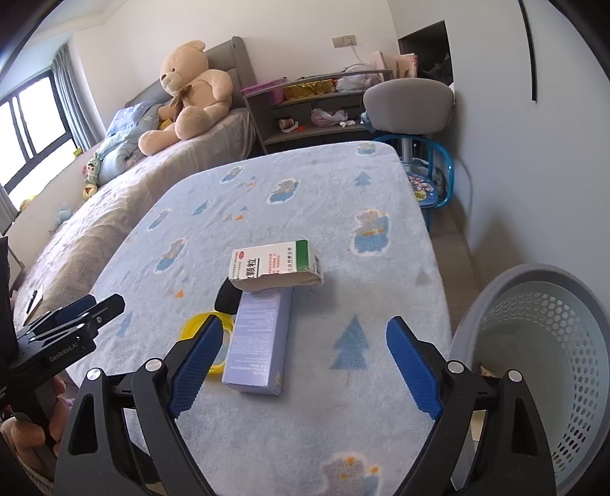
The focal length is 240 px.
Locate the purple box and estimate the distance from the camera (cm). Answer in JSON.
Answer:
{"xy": [259, 340], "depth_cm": 19.1}

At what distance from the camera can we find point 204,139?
1.002 m

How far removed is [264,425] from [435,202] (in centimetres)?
83.2

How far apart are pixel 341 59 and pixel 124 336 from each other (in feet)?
6.365

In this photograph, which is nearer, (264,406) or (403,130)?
(264,406)

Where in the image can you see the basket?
(541,366)

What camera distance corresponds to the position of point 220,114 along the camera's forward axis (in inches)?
47.18

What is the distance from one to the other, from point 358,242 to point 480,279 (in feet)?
2.119

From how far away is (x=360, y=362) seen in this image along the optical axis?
0.612 feet

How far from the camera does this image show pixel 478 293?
0.632 m

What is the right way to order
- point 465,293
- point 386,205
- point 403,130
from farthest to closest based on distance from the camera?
point 403,130
point 465,293
point 386,205

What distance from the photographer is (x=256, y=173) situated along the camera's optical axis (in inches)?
20.94

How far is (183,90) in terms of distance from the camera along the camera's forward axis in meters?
1.151

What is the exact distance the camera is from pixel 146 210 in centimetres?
70.8

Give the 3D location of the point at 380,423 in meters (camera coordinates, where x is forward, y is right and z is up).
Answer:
(0.143, 0.059, -0.132)

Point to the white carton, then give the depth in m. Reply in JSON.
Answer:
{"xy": [276, 267], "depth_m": 0.211}

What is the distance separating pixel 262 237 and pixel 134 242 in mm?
384

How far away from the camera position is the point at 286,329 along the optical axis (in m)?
0.223

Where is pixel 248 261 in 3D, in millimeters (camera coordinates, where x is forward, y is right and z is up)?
(221, -55, -5)

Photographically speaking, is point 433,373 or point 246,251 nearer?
point 433,373
